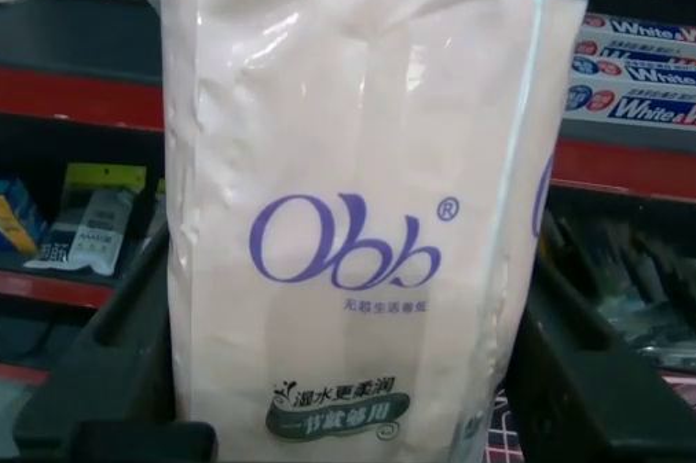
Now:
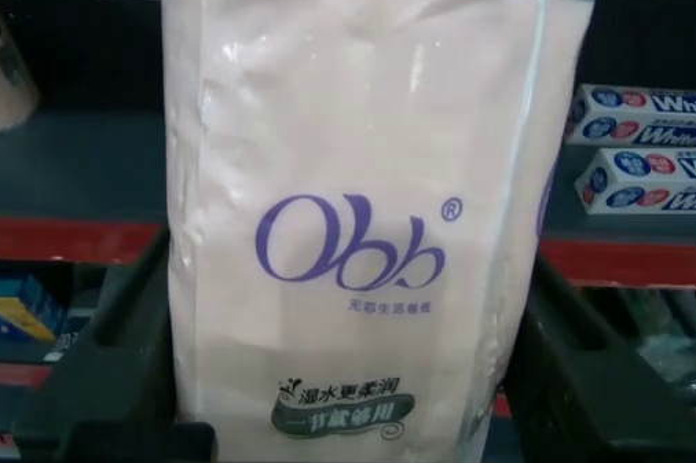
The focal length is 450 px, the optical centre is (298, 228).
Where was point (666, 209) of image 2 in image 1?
[612, 117]
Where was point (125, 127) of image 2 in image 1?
[123, 12]
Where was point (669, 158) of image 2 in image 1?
[617, 65]
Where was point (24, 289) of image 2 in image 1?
[10, 190]
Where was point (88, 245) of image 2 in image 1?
[76, 102]
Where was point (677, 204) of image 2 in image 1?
[622, 110]
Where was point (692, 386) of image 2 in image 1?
[647, 349]
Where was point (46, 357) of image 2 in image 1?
[26, 264]
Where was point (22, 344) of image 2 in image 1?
[4, 251]
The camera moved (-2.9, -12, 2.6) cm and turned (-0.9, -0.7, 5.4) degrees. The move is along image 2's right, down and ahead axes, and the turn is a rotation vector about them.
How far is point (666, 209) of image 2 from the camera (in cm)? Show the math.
Same point in image 1: (612, 117)
Lens distortion: small
Without the rotation = (612, 117) rotated by (0.9, 0.7, -5.4) degrees = (609, 79)
Parallax in y = 79 - 209 = -130 px
Pixels from centre = 79 - 228 = -149 px
Depth = (focal length * move down - pixels from centre * move ahead) / parallax = (450 * (-12) - (-149) * 2.6) / (-130) = (-5400 - (-387.4)) / (-130) = -5012.6 / (-130) = 38.6 cm
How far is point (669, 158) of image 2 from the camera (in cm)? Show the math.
Same point in image 1: (617, 65)
Lens distortion: small
Without the rotation = (617, 65) rotated by (0.9, 0.7, -5.4) degrees = (610, 25)
Parallax in y = 25 - 158 = -133 px
Pixels from centre = 25 - 228 = -203 px
Depth = (focal length * move down - pixels from centre * move ahead) / parallax = (450 * (-12) - (-203) * 2.6) / (-133) = (-5400 - (-527.8)) / (-133) = -4872.2 / (-133) = 36.6 cm
